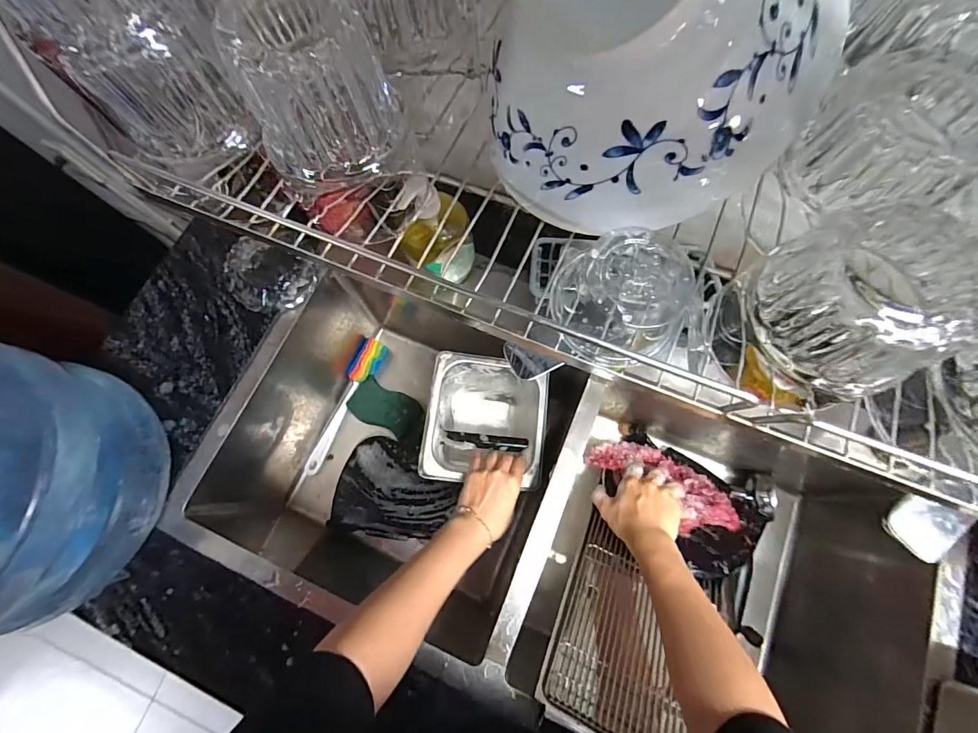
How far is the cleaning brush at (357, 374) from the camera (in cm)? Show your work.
Edges: (379, 341), (304, 473)
Real size parallel to the image plane: about 26.2 cm
Size in the image = sqrt((379 - 304)^2 + (473 - 341)^2) = 152 px
Focal length: about 420 px
Distance = focal length * real size / size in the image = 420 * 26.2 / 152 = 72.4 cm
